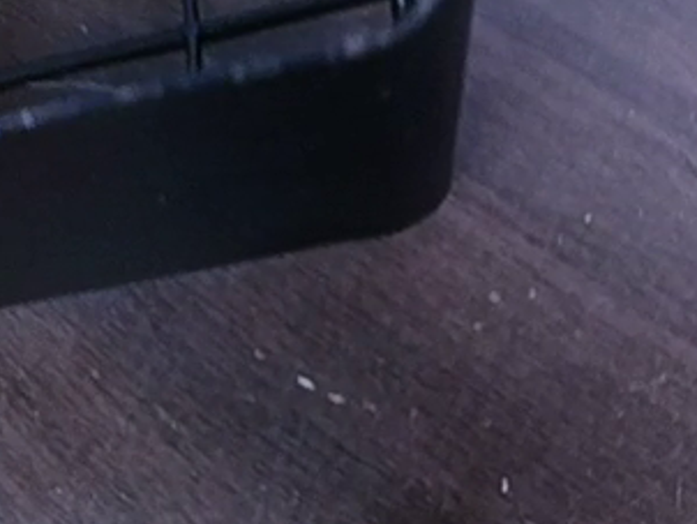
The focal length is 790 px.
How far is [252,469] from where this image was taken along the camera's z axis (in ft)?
0.39

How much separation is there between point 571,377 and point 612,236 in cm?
2.4

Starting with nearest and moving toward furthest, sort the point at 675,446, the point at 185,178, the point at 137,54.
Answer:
the point at 185,178 < the point at 675,446 < the point at 137,54

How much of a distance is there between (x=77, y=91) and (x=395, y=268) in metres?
0.07

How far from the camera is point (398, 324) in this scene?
4.73 inches

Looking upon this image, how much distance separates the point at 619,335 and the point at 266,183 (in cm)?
6.7

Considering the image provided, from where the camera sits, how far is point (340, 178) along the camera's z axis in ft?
0.26

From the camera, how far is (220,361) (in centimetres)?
12.2

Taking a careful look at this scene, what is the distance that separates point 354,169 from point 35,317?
2.98 inches

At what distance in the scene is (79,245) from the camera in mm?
84

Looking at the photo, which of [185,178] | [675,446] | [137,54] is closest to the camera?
[185,178]

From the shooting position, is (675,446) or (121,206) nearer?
(121,206)

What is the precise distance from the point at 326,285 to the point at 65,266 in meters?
0.04

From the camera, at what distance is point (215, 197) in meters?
0.08

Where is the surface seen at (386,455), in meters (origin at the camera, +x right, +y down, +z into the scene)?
(0.005, 0.029, 0.116)

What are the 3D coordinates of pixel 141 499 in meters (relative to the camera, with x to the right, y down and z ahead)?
(-0.033, 0.037, 0.118)

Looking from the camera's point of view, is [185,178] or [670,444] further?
[670,444]

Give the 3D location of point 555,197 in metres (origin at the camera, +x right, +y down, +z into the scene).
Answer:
(0.033, -0.010, 0.122)

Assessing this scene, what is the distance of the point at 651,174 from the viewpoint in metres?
0.12

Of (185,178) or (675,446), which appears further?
(675,446)

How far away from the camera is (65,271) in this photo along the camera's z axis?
0.09 meters

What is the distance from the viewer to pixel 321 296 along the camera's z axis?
0.12 meters

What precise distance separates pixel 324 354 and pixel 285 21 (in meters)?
0.06
